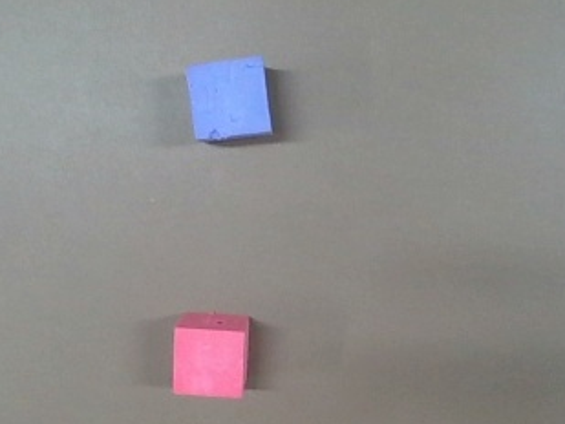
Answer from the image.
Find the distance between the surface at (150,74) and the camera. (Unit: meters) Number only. 0.635
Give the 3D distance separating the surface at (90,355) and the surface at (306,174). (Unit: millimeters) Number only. 262
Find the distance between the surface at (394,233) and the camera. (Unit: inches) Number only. 25.2
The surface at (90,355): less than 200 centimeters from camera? Yes
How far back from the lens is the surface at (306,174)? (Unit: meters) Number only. 0.638
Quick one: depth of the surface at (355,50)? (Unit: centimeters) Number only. 63.2
